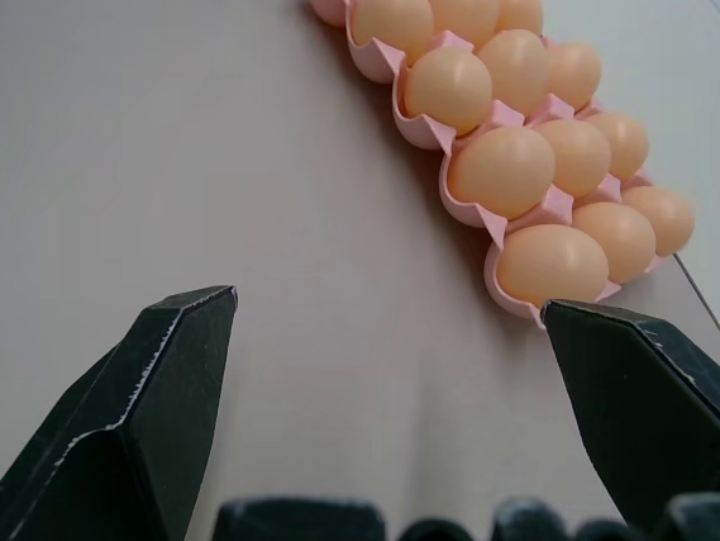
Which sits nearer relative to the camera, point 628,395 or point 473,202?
point 628,395

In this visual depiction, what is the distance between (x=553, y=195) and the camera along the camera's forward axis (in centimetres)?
22.3

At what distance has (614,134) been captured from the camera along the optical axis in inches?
9.89

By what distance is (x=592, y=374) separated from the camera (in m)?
0.084

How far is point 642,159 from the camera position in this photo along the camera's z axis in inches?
10.18

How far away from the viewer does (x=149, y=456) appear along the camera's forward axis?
0.198ft

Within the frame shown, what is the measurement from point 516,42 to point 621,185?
9.7 cm

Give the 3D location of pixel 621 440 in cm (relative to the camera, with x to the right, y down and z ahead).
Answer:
(4.0, 2.6, 7.6)

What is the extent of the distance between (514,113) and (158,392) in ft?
0.725

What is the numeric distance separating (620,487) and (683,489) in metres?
0.015

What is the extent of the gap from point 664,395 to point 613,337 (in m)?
0.013

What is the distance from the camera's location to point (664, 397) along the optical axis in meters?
0.066

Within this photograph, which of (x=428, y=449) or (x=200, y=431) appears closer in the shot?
(x=200, y=431)

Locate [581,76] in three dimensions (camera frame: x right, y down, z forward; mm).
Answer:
(119, -104, 268)

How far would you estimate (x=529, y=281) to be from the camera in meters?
0.202

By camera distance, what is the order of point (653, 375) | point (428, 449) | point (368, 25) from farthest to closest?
point (368, 25), point (428, 449), point (653, 375)

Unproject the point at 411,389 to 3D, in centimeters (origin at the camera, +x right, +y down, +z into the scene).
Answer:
(1.9, 4.5, 18.7)

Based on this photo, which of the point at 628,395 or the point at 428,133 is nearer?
the point at 628,395

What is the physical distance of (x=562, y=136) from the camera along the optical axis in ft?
0.756

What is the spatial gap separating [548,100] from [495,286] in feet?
0.382

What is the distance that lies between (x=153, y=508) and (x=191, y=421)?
15 mm

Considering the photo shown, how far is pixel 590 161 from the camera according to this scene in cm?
22.8

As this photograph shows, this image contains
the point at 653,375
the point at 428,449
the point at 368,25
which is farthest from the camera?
the point at 368,25
